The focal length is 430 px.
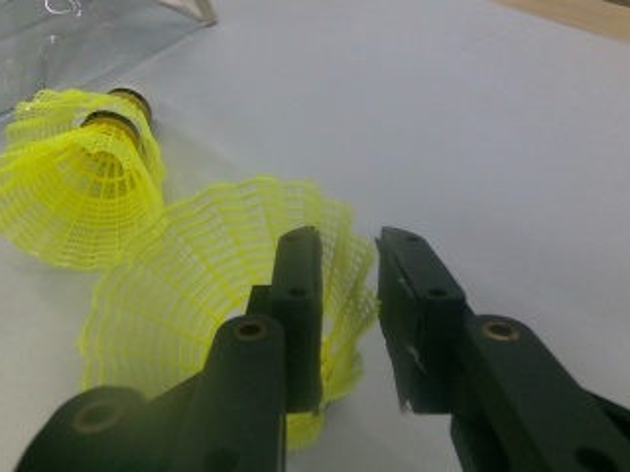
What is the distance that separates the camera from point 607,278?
6.90 inches

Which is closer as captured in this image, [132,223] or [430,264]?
[430,264]

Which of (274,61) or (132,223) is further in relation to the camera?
(274,61)

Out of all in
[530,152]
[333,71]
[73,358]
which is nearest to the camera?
[73,358]

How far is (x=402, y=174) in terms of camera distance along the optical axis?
0.215m

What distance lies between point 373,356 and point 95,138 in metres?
0.134

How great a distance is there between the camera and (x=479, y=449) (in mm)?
65

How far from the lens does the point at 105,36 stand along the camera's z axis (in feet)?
1.013

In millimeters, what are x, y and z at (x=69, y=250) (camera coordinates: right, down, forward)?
(-107, 6, 184)

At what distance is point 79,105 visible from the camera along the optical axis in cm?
17.8

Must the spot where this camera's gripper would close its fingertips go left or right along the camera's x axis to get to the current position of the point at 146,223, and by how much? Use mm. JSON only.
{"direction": "left", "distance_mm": 81}

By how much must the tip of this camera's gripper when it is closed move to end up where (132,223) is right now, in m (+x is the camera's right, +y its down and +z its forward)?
(-0.090, -0.012, 0.080)

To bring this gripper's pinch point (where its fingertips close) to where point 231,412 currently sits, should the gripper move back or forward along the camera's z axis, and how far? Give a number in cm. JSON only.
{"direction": "back", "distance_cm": 5.9}

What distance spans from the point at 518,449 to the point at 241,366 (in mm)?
37

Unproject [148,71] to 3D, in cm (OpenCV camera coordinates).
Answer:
(-11.0, -10.9, 28.1)

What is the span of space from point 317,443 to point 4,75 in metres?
0.307

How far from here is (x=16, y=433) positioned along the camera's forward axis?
145 millimetres

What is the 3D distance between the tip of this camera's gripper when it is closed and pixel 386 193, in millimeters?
102

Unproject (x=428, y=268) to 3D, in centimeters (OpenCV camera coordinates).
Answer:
(2.2, 0.6, 8.4)

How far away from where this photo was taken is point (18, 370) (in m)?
0.159

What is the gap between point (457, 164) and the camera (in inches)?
8.59

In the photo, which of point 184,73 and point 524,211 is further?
point 184,73

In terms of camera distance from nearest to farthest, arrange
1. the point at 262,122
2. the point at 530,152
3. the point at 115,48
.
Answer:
the point at 530,152
the point at 262,122
the point at 115,48

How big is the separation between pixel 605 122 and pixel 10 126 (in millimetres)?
289

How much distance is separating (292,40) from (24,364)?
0.820 ft

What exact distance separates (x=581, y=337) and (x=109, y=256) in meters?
0.194

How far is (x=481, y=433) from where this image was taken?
6.6 cm
